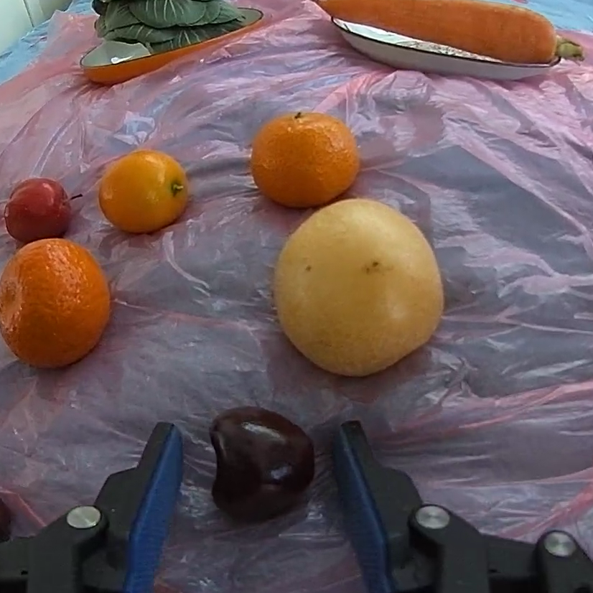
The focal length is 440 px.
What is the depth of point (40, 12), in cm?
98.5
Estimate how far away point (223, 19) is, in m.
0.311
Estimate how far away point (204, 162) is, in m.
0.200
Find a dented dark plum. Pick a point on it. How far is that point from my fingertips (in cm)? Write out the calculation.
Where the fingertips would meet: at (260, 441), depth ≈ 12.9 cm
Dented dark plum: at (263, 461), depth ≈ 10.3 cm
Ahead = object depth - fingertip depth = 10.3 - 12.9 = -2.6 cm
Right of the fingertips ≈ 0.0 cm
Down from the fingertips ≈ -0.2 cm
Distance = √(ahead² + right² + down²) = √((-2.6)² + 0.0² + (-0.2)²) = 2.6 cm
